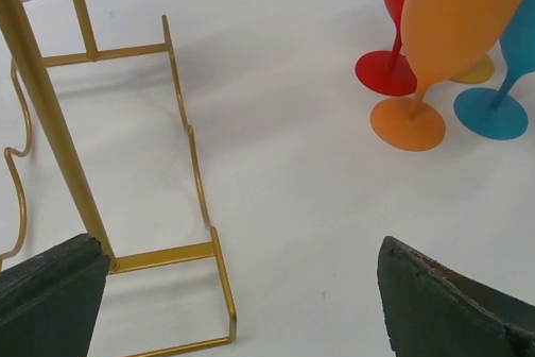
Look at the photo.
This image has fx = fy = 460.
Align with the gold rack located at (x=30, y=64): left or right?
left

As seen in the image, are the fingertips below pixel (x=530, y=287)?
no

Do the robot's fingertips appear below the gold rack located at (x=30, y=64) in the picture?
yes

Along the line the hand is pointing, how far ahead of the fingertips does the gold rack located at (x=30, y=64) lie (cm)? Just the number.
7

